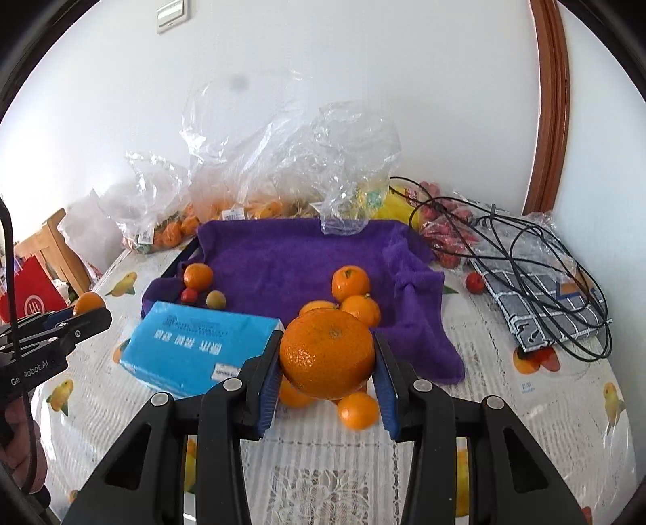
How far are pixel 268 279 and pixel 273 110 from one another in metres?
0.24

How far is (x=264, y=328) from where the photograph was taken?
0.644 ft

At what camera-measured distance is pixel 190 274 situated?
296 mm

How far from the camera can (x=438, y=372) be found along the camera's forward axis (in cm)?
20.3

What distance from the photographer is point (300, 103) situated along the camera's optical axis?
0.30 metres

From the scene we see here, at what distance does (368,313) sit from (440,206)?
0.775 feet

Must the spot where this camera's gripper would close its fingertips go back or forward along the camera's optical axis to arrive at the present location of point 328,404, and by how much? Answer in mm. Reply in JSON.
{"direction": "forward", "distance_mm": 70}

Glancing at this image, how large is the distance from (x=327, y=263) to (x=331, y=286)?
0.05m

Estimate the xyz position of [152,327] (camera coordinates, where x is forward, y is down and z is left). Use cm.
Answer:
(19.3, 5.1, 16.8)

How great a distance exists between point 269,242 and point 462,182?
1.339 ft

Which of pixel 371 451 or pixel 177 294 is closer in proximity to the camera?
pixel 371 451

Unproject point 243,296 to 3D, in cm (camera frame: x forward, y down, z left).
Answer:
(30.2, 2.8, 10.6)

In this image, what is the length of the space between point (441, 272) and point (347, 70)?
379mm

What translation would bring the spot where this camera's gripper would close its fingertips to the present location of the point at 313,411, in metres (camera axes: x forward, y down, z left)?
(0.065, 0.082, 0.013)

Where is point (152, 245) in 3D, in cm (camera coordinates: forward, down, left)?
(39.5, -5.6, 33.8)

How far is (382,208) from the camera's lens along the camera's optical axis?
0.39 m

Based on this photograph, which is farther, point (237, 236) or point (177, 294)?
point (237, 236)

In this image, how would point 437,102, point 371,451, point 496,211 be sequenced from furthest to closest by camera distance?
point 496,211
point 437,102
point 371,451

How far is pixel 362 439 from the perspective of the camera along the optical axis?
0.17 m

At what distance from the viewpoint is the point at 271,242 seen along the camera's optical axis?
1.292 feet

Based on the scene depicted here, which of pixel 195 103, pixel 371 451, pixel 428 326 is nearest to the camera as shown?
pixel 371 451

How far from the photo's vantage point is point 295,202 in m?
0.40

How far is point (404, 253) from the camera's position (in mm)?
292

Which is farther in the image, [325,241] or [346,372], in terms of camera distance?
[325,241]

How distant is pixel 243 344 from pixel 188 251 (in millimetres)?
250

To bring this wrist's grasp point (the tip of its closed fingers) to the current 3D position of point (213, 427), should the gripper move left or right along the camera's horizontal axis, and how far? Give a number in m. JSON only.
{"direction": "left", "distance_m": 0.033}

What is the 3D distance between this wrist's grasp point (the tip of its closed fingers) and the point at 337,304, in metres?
0.16
